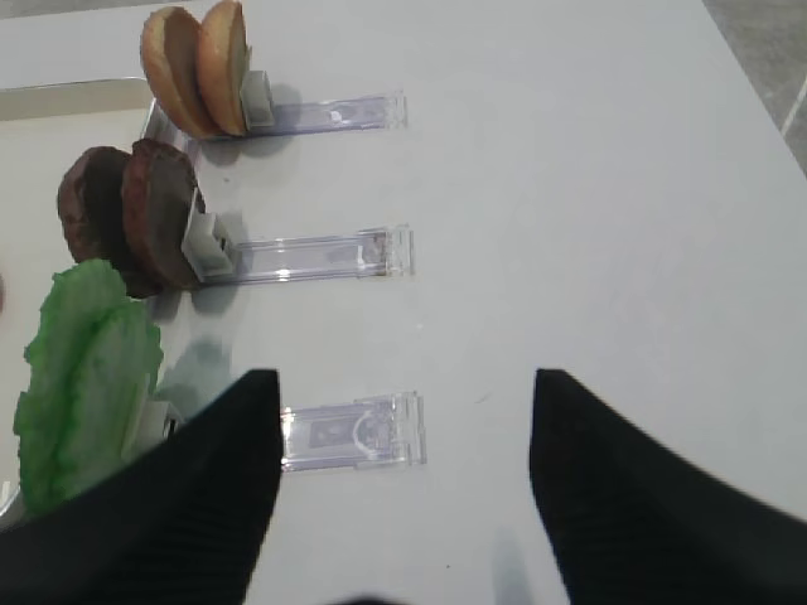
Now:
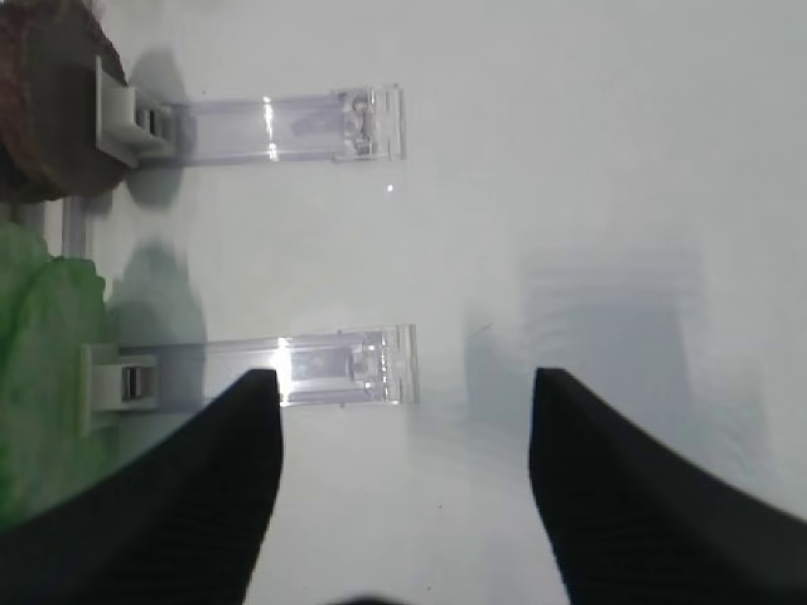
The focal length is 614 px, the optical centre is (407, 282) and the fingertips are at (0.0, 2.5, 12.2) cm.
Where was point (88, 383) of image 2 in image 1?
[139, 414]
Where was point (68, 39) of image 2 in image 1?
[177, 177]
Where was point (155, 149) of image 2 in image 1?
[220, 268]
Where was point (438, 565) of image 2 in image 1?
out of view
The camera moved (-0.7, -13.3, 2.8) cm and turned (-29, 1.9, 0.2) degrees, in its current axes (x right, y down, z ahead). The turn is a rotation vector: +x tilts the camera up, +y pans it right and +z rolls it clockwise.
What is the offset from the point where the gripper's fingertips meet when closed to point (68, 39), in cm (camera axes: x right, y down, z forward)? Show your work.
In image 1: (177, 177)
Lens distortion: small
Corrected for the turn = (177, 177) rotated by (29, -1.9, -0.2) degrees = (87, -214)
Shift in y = -214 - 39 = -253 px
Pixels from centre = -214 - 282 = -496 px
Depth = (focal length * move down - pixels from centre * move ahead) / shift = (614 * (-13.3) - (-496) * 2.8) / (-253) = (-8166.2 - (-1388.8)) / (-253) = -6777.4 / (-253) = 26.8 cm
Right of the camera: about -14.6 cm
Down from the camera: about -10.5 cm
Offset = (right, down, depth) - fingertips = (-14.6, -10.5, 26.8) - (0.0, 2.5, 12.2) = (-14.6, -13.0, 14.6) cm
Between the fingers? no
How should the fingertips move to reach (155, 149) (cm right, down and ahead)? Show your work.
In image 1: (220, 268)
Lens distortion: small
Corrected for the turn = (220, 268) rotated by (29, -1.9, -0.2) degrees = (165, -78)
Shift in y = -78 - 149 = -227 px
Pixels from centre = -78 - 282 = -360 px
Depth = (focal length * move down - pixels from centre * move ahead) / shift = (614 * (-13.3) - (-360) * 2.8) / (-227) = (-8166.2 - (-1008)) / (-227) = -7158.2 / (-227) = 31.5 cm
Right of the camera = (x - centre x) * depth / focal length = (155 - 407) * 31.5 / 614 = -12.9 cm
Down from the camera = (y - centre y) * depth / focal length = (149 - 282) * 31.5 / 614 = -6.8 cm
Offset = (right, down, depth) - fingertips = (-12.9, -6.8, 31.5) - (0.0, 2.5, 12.2) = (-12.9, -9.3, 19.3) cm
Between the fingers? no
